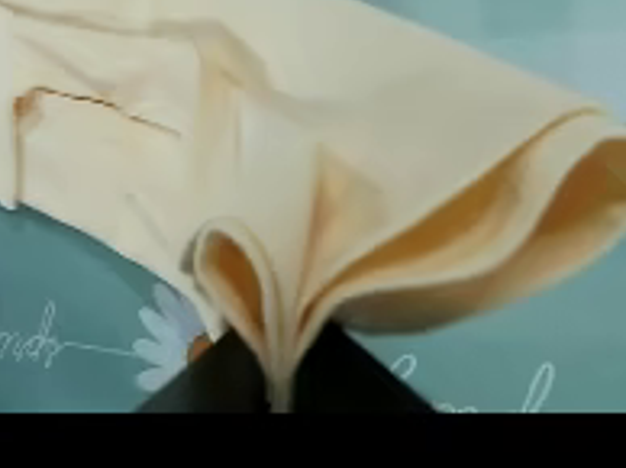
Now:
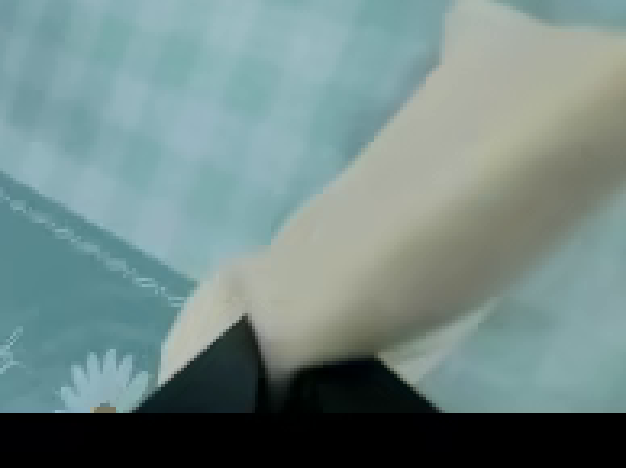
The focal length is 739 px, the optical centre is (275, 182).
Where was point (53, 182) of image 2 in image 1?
out of view
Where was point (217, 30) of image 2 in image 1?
out of view
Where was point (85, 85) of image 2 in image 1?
out of view
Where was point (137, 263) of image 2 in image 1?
out of view
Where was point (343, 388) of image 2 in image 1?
on the gripper
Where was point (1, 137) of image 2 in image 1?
out of view
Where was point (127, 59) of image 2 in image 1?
out of view
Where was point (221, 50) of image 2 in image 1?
out of view
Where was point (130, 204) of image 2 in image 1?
out of view
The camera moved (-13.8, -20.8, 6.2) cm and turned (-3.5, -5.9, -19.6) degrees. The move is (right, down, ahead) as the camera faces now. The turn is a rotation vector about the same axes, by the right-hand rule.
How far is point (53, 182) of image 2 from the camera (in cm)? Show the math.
Match in image 1: out of view, so can't triangulate
Estimated depth ≈ 64.2 cm
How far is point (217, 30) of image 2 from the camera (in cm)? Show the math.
Match in image 1: out of view, so can't triangulate
Estimated depth ≈ 54.6 cm
